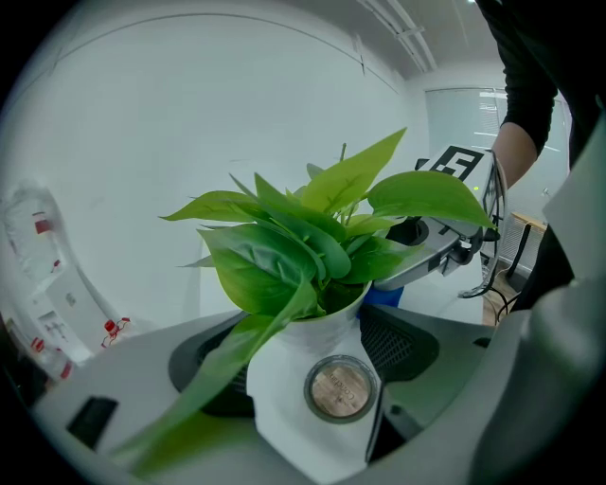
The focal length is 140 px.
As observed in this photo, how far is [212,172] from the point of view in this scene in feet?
2.02

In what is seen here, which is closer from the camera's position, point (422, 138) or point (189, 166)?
point (189, 166)

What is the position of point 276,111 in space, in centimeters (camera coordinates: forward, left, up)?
(66.6, 16.5, 77.3)

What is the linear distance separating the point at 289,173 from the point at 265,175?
0.519ft

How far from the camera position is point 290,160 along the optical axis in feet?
2.72

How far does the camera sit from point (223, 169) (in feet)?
2.11

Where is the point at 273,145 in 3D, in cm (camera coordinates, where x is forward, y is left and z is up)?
(73.7, 18.6, 56.5)

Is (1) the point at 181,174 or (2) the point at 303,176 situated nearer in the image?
(1) the point at 181,174

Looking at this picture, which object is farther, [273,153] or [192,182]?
[273,153]

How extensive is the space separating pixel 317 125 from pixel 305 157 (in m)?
0.27

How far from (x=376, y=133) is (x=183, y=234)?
1849 millimetres

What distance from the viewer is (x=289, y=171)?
2.793 ft

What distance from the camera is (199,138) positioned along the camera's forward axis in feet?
1.70

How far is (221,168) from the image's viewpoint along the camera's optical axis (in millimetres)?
632

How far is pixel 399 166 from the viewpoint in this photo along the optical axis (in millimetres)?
1377

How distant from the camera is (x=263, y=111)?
2.064 ft

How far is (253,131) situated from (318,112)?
1.668ft
